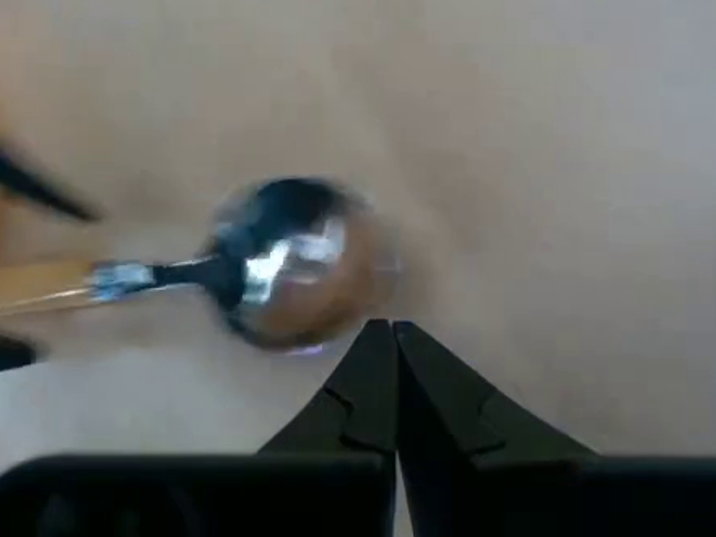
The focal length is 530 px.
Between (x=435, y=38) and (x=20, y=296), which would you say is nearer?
(x=435, y=38)

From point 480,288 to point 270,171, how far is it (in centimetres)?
6.3

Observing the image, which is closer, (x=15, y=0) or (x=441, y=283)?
(x=441, y=283)

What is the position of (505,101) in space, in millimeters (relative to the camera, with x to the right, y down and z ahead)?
(30, -34, 106)

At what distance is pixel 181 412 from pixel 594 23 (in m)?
0.140

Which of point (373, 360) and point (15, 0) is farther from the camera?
point (15, 0)

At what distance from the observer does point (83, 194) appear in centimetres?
17.9

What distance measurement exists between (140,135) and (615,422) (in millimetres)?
151

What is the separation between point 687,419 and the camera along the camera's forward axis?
0.090 meters

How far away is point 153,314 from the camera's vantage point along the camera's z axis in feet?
0.519

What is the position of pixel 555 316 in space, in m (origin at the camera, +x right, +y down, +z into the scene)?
(0.037, 0.009, 0.101)

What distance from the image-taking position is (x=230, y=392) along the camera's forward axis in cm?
14.2

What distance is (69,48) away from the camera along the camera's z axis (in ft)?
0.611

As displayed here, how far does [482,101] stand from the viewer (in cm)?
10.9

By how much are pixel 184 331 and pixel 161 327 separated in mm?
10

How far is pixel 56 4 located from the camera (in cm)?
19.1

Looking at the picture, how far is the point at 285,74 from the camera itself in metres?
0.135

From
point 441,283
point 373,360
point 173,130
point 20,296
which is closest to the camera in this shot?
point 373,360

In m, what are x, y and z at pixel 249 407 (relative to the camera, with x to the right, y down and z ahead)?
(-0.028, 0.036, 0.138)

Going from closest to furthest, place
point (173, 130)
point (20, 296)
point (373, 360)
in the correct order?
point (373, 360) → point (173, 130) → point (20, 296)

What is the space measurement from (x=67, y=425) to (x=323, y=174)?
5.14 inches

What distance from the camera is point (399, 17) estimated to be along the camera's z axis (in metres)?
0.119

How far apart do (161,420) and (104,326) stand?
0.039 m
